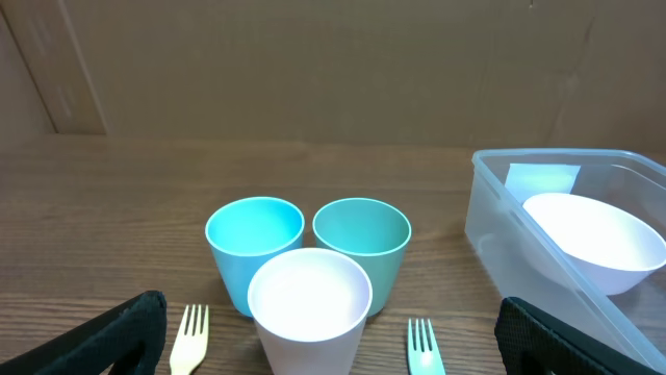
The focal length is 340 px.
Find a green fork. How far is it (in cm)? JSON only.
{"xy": [424, 358], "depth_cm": 25.7}
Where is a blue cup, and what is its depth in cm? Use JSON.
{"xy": [255, 227], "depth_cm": 30.2}
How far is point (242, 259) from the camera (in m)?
0.24
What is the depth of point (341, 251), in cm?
24.2
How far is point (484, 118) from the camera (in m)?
0.59
